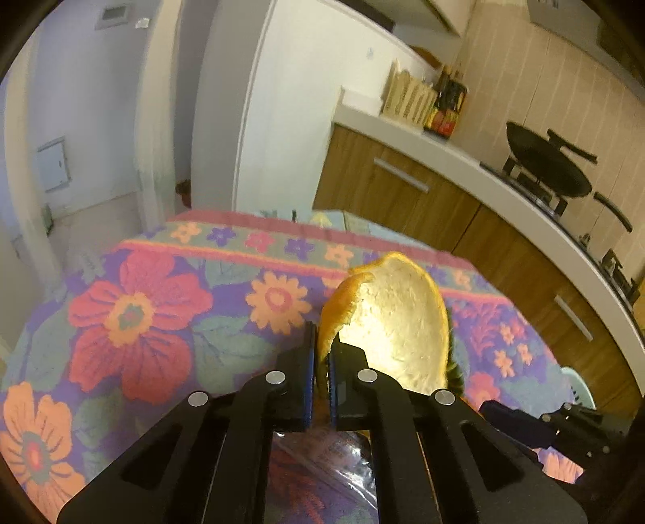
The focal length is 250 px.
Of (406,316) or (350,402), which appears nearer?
(350,402)

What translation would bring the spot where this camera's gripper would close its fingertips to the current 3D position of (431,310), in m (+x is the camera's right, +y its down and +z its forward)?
(0.067, -0.008, 0.009)

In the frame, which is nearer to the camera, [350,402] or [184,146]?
[350,402]

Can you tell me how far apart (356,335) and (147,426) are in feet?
0.435

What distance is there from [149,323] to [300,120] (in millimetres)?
499

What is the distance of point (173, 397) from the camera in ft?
0.365

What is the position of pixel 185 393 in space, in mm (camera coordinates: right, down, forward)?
(-81, 74, 116)

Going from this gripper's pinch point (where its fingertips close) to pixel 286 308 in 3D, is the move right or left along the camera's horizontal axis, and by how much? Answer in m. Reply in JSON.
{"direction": "left", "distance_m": 0.026}

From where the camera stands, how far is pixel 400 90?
1.717ft

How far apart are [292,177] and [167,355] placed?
1.738 ft

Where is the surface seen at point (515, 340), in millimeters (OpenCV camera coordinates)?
(216, 82, 206)

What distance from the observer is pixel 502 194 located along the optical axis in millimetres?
335

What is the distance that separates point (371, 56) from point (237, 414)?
71.0cm

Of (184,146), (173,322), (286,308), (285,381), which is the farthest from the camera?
(184,146)

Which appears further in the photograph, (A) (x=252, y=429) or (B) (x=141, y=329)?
(B) (x=141, y=329)

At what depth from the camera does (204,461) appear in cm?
5.0

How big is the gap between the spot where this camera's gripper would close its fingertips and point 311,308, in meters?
0.057

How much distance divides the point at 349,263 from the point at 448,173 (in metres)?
0.318

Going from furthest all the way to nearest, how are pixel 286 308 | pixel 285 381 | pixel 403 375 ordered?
1. pixel 286 308
2. pixel 403 375
3. pixel 285 381

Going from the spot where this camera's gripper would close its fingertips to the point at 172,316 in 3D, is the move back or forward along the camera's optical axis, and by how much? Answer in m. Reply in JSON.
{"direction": "forward", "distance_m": 0.020}

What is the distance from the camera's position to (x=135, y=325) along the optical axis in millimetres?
135

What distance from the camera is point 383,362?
0.399 feet

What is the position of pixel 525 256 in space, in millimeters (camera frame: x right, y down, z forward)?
(373, -20, 342)

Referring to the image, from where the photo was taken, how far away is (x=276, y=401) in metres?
0.073

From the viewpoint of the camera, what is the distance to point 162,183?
62.9cm

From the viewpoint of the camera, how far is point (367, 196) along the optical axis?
565 mm
